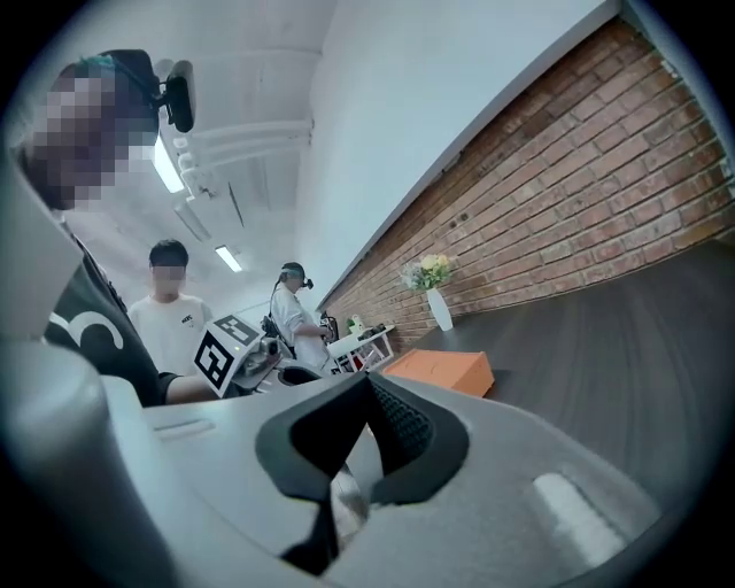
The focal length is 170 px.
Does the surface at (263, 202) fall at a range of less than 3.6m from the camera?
yep
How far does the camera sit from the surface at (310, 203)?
Its depth is about 1.98m.
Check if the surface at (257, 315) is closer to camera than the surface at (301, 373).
nope
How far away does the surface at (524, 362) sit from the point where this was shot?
Around 0.29m.
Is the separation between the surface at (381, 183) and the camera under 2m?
yep
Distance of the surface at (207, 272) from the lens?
3.30m.
